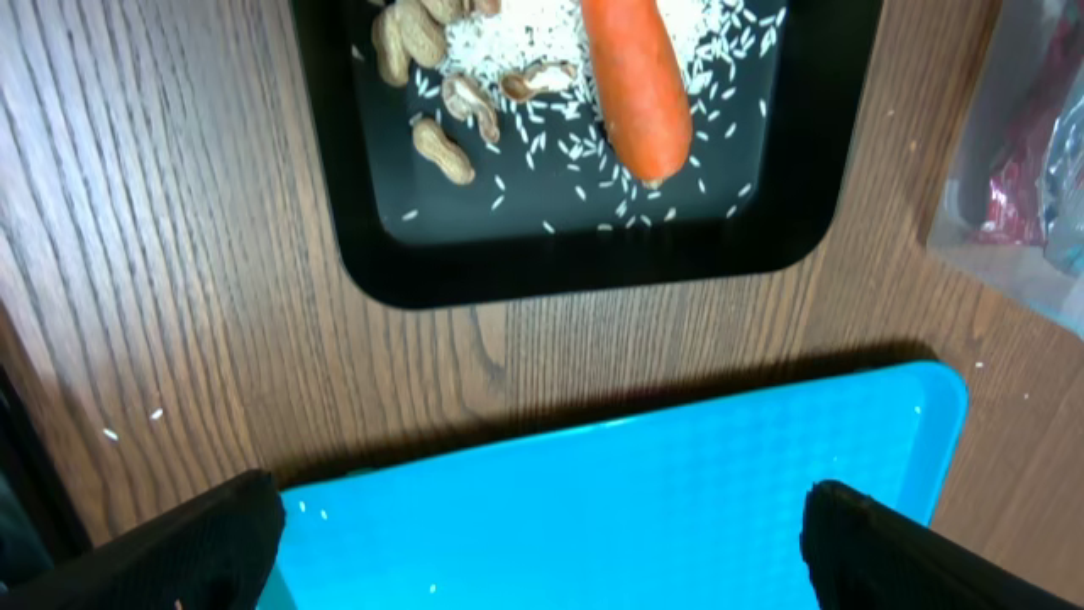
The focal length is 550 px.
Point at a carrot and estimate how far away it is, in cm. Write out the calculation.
Position in the image: (637, 70)
Edges: (599, 97), (680, 80)
Size in pixels = √((680 - 599)² + (97 - 80)²) = 83 px
Physical size ≈ 2.9 cm
Depth = focal length × physical size / size in pixels = 550 × 2.9 / 83 = 19.2 cm
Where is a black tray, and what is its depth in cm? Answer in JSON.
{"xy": [476, 255], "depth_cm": 22.9}
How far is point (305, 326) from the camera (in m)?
0.236
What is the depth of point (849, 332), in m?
0.298
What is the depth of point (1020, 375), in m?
0.341
